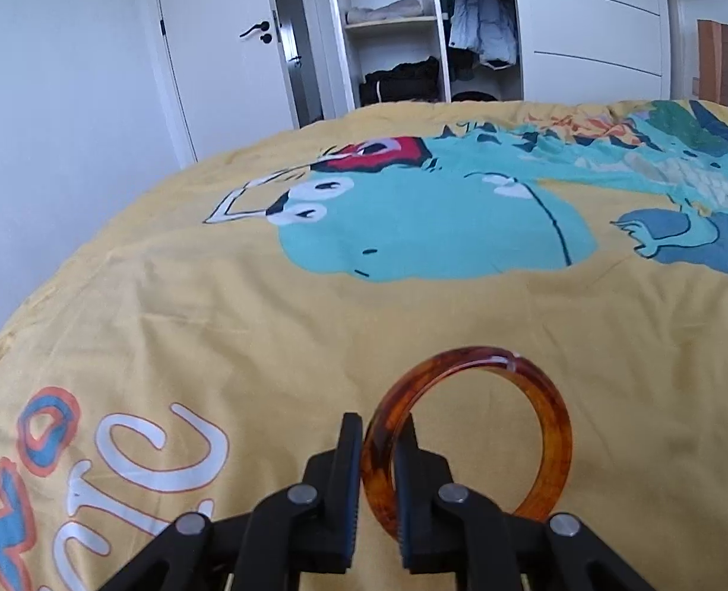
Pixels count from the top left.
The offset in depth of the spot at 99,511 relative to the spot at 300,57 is -129 cm.
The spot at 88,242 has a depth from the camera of 62 cm.
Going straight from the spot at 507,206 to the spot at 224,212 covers 37 cm.
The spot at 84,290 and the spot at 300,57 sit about 153 cm from each other.
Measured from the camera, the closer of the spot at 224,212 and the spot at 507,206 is the spot at 507,206.
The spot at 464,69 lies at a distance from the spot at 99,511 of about 161 cm.
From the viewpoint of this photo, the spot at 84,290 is 38 cm away.
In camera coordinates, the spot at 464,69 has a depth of 123 cm.
